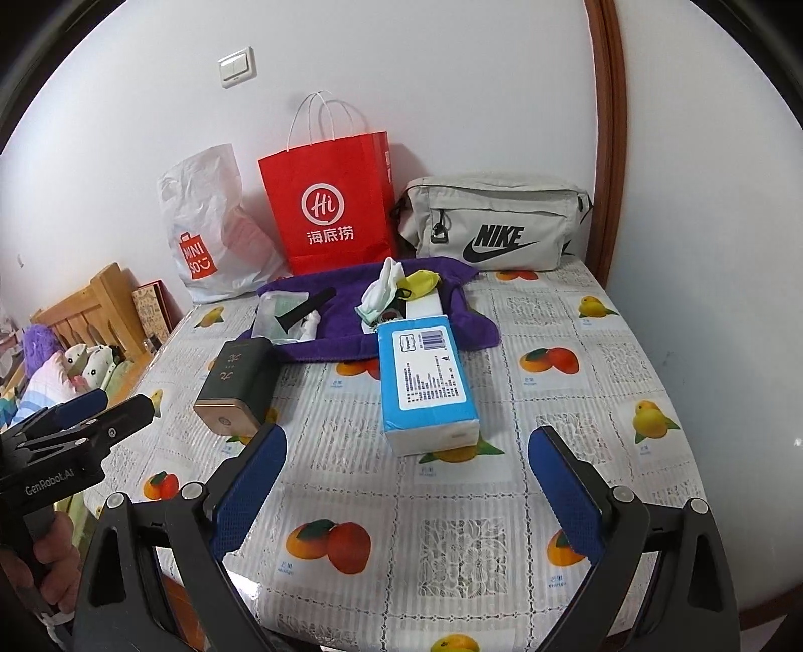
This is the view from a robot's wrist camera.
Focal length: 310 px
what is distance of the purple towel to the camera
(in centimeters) Around 57 cm.
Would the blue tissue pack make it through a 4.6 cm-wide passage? No.
